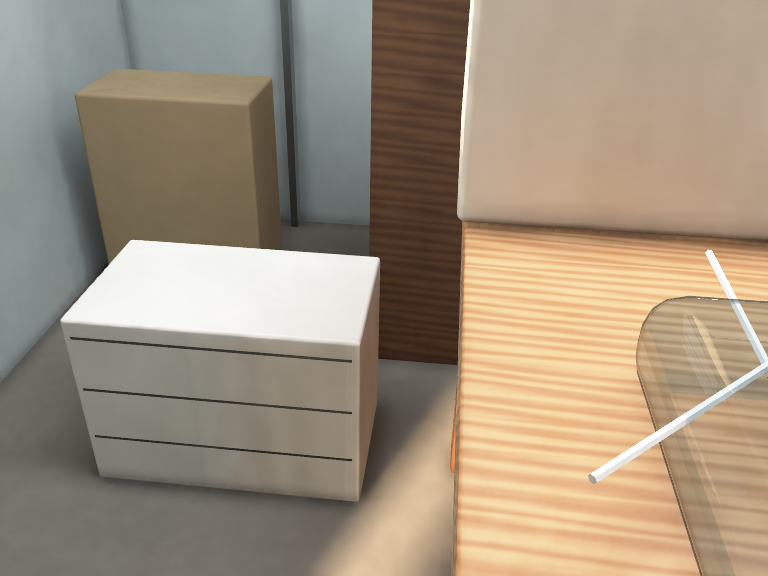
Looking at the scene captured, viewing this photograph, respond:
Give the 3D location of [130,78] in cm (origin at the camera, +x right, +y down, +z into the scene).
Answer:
(-67.6, -55.9, 191.5)

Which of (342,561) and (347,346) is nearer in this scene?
(347,346)

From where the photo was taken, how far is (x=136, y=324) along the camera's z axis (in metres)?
1.286

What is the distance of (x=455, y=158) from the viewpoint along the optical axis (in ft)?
5.150

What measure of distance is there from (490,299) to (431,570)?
791 mm

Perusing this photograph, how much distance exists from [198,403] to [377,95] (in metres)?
0.728

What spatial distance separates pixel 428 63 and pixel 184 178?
0.759m

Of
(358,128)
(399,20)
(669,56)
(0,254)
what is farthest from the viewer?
(358,128)

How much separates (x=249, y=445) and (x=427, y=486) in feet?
1.255

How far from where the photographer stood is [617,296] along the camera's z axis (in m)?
0.732

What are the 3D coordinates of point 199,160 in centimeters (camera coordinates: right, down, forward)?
(-47.6, -32.9, 185.1)

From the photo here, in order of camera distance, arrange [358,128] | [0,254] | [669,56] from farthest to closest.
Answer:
1. [358,128]
2. [0,254]
3. [669,56]

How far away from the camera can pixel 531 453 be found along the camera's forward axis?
1.764 ft

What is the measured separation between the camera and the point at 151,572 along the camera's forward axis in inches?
51.54

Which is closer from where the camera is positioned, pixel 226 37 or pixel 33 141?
pixel 33 141

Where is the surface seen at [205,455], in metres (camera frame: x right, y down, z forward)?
(-0.356, 0.334, 1.432)

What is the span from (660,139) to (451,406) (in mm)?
1042

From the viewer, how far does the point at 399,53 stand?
4.812 ft

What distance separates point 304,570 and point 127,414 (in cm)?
45.3

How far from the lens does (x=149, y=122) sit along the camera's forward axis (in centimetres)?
181.1

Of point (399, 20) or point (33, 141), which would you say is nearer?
point (399, 20)

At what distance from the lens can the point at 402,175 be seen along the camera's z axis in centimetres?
160.3

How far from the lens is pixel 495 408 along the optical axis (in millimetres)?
580
